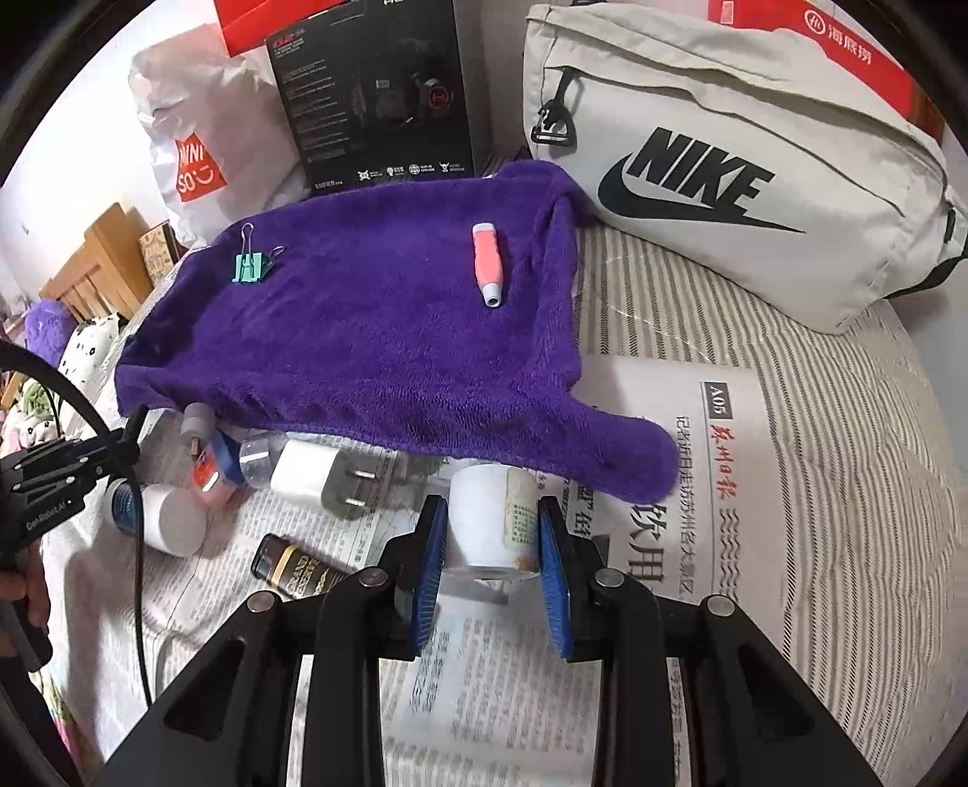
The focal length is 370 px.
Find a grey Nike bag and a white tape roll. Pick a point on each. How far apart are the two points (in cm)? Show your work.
Grey Nike bag: pixel (734, 149), depth ≈ 14.8 cm
White tape roll: pixel (492, 507), depth ≈ 10.3 cm
Difference in the image plane ≈ 23.8 cm
Depth difference = 14.8 - 10.3 = 4.5 cm
Straight-line distance = √(difference in the image plane² + depth difference²) = √(23.8² + 4.5²) = 24.2 cm
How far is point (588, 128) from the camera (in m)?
0.199
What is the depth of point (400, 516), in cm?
15.1
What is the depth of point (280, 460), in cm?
14.1
